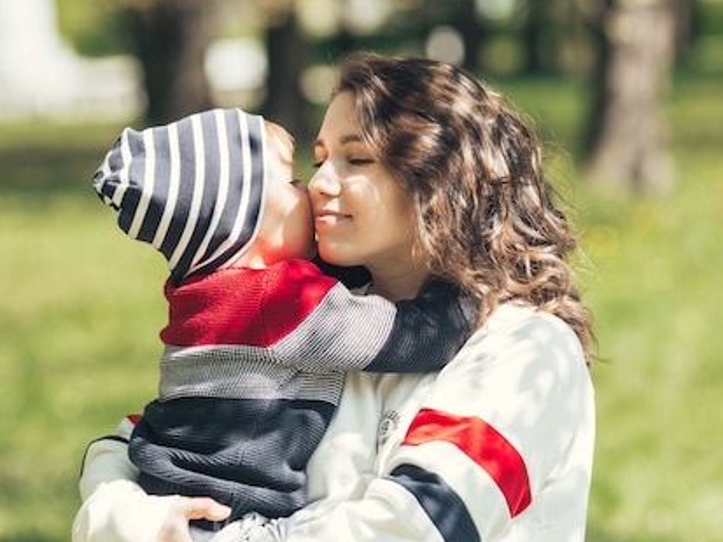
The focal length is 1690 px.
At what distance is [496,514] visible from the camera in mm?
2312

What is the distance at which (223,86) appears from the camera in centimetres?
3477

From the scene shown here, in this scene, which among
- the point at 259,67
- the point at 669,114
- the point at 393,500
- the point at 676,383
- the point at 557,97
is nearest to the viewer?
the point at 393,500

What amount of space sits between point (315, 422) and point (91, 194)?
14.5m

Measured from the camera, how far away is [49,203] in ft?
53.7

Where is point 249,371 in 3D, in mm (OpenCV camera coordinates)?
(-165, 148, 2474)

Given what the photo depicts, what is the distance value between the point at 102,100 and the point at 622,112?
18.5 meters

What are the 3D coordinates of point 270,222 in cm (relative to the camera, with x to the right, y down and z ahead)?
(-14, -7, 256)

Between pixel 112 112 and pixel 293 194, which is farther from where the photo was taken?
pixel 112 112

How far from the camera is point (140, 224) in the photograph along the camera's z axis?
251 centimetres

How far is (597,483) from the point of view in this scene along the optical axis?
294 inches

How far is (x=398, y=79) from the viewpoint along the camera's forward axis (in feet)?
8.27

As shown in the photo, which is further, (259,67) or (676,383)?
(259,67)

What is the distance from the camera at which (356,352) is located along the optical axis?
2423 mm

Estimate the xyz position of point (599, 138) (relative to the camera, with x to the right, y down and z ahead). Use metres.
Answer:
(2.06, -1.14, 14.68)

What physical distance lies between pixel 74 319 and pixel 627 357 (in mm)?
3606

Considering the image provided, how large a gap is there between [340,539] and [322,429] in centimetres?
23

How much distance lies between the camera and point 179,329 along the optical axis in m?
2.53

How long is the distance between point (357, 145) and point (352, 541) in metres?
0.60

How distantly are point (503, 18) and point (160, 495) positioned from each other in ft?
164

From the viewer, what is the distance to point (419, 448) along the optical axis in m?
2.29

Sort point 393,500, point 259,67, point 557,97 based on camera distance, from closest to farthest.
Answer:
point 393,500, point 557,97, point 259,67

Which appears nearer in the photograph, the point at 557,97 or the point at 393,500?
the point at 393,500
